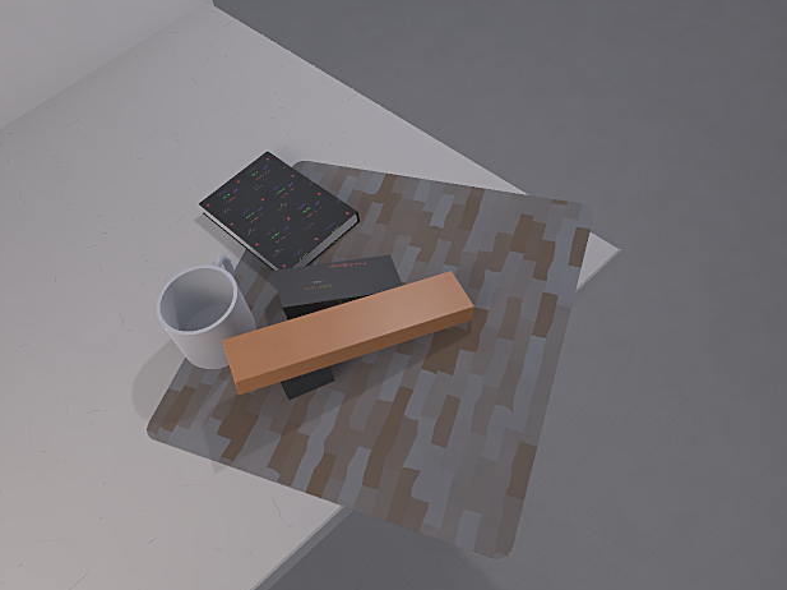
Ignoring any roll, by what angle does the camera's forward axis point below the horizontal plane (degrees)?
About 55°

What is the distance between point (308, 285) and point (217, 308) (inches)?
About 4 inches

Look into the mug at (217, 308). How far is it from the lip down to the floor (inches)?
About 3 inches

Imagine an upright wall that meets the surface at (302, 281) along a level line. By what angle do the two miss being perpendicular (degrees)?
About 16°

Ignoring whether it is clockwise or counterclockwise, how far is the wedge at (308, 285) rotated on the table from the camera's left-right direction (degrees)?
About 18°

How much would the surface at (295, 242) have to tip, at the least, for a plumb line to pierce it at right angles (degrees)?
About 0°

